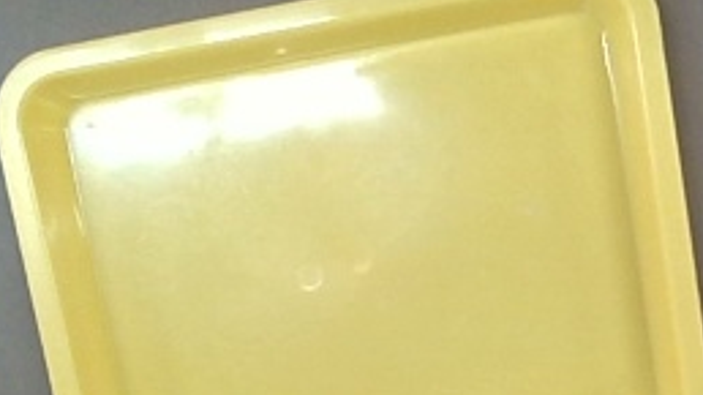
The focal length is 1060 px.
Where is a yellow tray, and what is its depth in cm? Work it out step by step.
Pixel: (355, 243)
Edge pixels: (38, 313), (683, 206)
Size in pixels = √((683 - 38)² + (313 - 206)²) = 654 px
Physical size ≈ 33.2 cm
Distance = focal length · physical size / size in pixels = 1060 · 33.2 / 654 = 53.8 cm
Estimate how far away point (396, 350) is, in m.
0.560
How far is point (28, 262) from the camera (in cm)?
53.9
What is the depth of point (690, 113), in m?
0.534
